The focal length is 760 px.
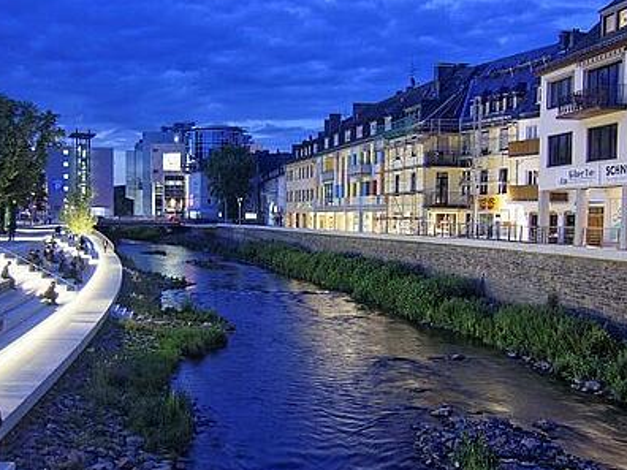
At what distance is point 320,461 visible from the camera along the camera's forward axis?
17153 millimetres

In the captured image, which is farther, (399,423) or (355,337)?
(355,337)

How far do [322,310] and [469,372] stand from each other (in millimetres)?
15516

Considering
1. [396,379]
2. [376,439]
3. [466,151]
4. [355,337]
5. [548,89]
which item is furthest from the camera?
[466,151]

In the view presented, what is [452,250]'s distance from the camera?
1706 inches

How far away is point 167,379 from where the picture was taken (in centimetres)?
2269

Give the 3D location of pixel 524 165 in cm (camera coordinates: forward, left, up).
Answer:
(5644, -1492, 491)

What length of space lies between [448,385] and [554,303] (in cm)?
999

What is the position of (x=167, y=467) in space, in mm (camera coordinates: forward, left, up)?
(15232, 2996, -4767)

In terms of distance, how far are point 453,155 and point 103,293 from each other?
126ft

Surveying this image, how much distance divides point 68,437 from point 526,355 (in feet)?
60.7

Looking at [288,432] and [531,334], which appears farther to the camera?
[531,334]

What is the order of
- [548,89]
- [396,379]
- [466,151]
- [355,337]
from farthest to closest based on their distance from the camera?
[466,151] → [548,89] → [355,337] → [396,379]

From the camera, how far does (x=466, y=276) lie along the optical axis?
134 ft

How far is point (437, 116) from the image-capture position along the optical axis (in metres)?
68.3

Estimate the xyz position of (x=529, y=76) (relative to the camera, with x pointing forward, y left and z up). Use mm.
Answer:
(61755, -16592, 12219)

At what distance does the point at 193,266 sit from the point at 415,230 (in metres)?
21.0

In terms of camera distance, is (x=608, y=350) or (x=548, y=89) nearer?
(x=608, y=350)

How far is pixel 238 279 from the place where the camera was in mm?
58493

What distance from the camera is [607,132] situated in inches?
1514

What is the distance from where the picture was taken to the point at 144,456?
15.7m

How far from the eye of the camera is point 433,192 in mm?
66038

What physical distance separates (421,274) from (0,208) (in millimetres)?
32635
